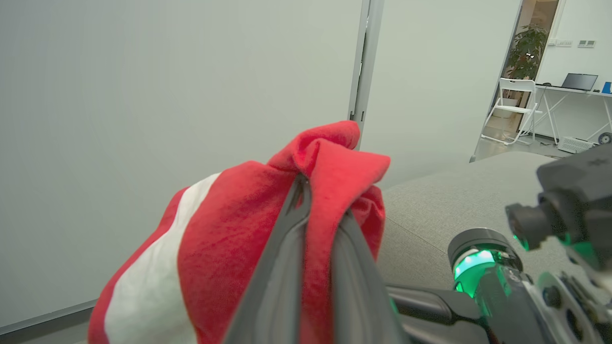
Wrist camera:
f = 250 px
what depth is the point at (136, 83) at
Answer: Approximately 45.3 cm
If you measured from the camera, how much farther would the point at (512, 124) be than the point at (162, 25)?
Answer: Approximately 280.0 cm
Estimate the true distance between the point at (564, 148) and the point at (318, 30).
Answer: Approximately 376.9 cm
Find the distance between the point at (564, 148) and the camera.
Answer: Approximately 277.3 cm
